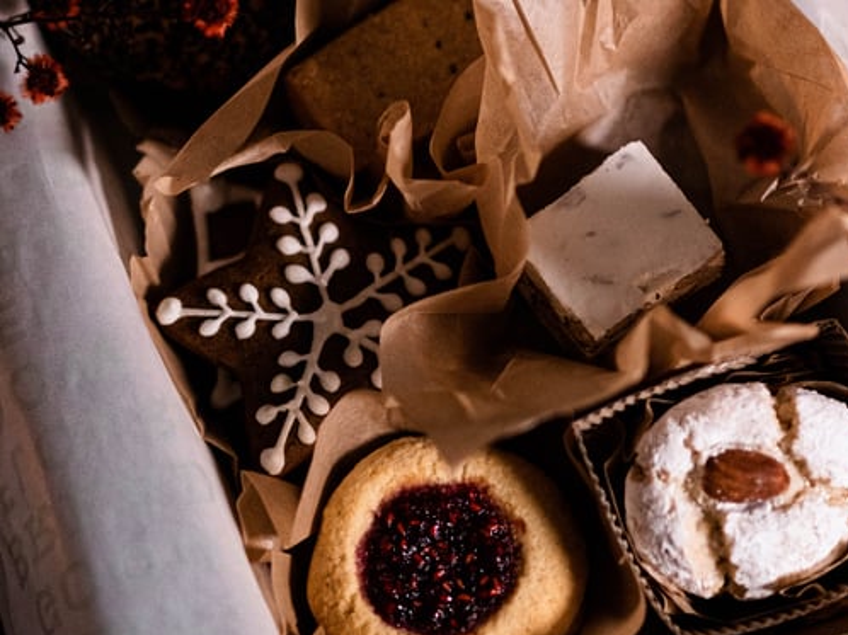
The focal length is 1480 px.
The red jam filling — depth in mm? Use a full sentence.
In this image, the depth of the red jam filling is roughly 278 mm.
The paper baking cup — depth in mm? Use a full sentence.
In this image, the depth of the paper baking cup is roughly 292 mm.
The iced fudge square @ (615, 251) — depth in mm? Use a full sentence.
In this image, the depth of the iced fudge square @ (615, 251) is roughly 284 mm.
